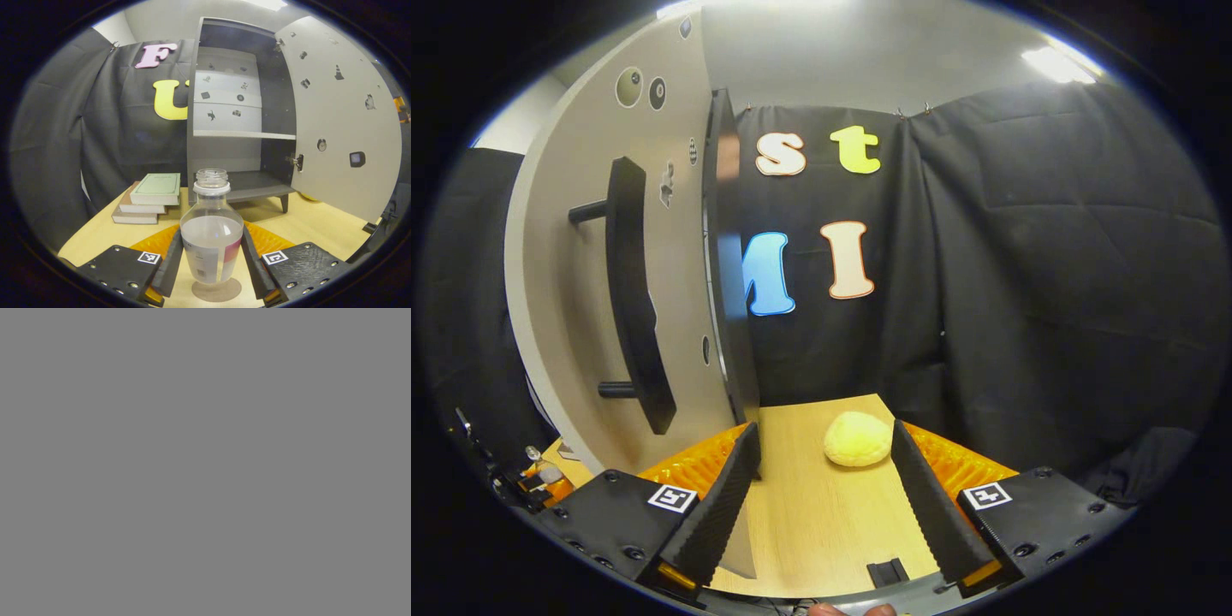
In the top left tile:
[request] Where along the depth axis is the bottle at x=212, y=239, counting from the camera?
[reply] 94 millimeters
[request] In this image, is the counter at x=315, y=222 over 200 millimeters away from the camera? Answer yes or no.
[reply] yes
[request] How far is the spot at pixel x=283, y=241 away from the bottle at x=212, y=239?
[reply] 63 millimeters
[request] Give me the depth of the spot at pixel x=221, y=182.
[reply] 113 millimeters
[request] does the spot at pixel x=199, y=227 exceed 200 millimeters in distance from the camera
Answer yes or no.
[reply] no
